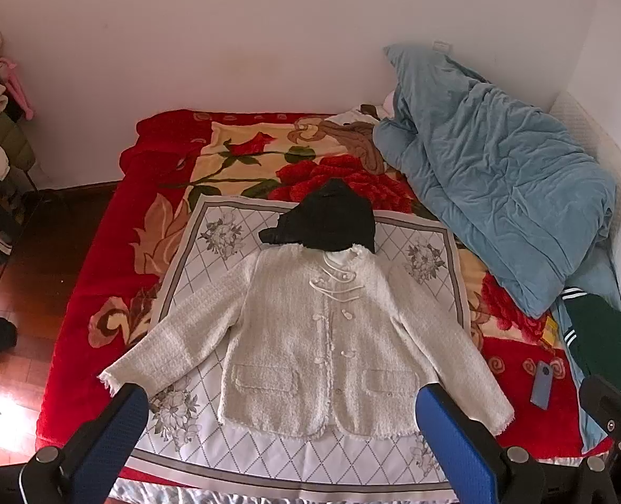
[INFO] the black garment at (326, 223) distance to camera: 34.6 in
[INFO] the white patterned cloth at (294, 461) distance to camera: 21.4 in
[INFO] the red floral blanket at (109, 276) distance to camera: 30.8 in
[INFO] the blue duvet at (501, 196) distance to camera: 34.4 in
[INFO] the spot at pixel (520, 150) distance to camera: 32.0 in
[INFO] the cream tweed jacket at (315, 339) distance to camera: 28.4 in
